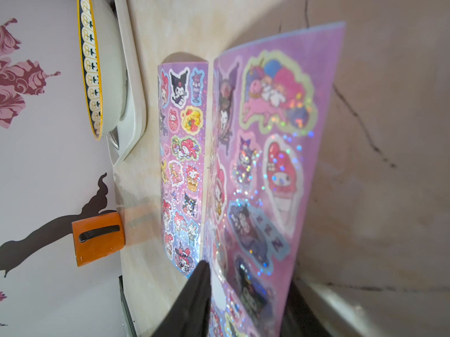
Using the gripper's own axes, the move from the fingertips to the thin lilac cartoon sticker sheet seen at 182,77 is 40 millimetres to the left, 78 millimetres up and 78 millimetres forward.
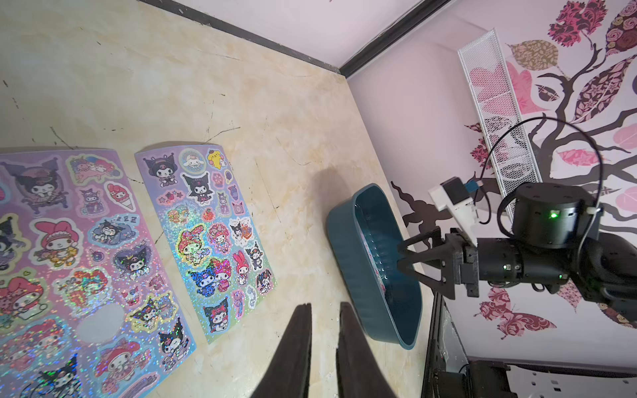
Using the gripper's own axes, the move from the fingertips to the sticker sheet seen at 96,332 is 145 millimetres to the left, 53 millimetres down and 27 millimetres forward.
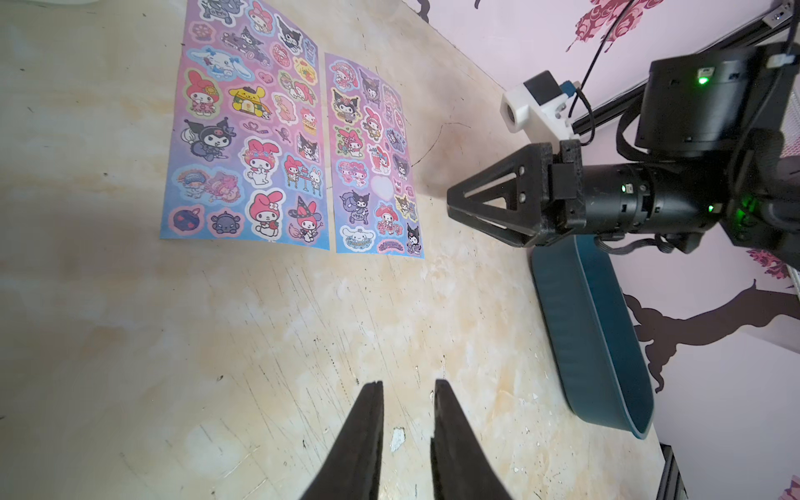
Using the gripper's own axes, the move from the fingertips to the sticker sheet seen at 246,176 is 91 millimetres to the left, 46 millimetres up and 97 millimetres forward.
